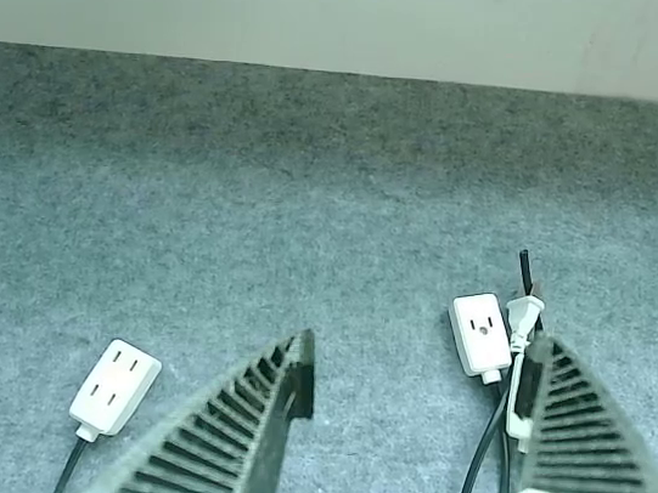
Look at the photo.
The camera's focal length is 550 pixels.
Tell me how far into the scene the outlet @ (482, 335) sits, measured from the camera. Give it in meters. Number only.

0.347

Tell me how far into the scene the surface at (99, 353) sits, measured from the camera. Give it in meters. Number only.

0.351

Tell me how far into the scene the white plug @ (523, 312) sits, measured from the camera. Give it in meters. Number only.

0.355

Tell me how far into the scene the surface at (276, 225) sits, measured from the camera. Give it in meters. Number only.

0.393

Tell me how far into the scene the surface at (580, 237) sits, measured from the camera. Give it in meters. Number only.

0.401

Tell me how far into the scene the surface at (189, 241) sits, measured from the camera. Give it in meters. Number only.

0.385

